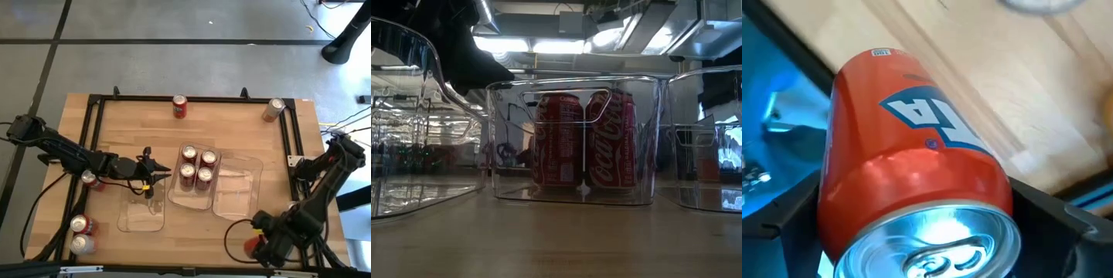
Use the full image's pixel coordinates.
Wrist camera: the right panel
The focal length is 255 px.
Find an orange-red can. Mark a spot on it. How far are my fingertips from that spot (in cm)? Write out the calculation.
Where the fingertips would meet: at (922, 184), depth: about 10.9 cm
Orange-red can: at (902, 146), depth: about 7.1 cm
Forward = object depth - fingertip depth = 7.1 - 10.9 = -3.8 cm
Right of the fingertips: about -0.9 cm
Down from the fingertips: about -1.7 cm
Straight-line distance = sqrt(forward^2 + right^2 + down^2) = sqrt((-3.8)^2 + (-0.9)^2 + (-1.7)^2) = 4.3 cm
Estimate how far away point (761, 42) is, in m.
0.277
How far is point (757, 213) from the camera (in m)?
0.068
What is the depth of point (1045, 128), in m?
0.256
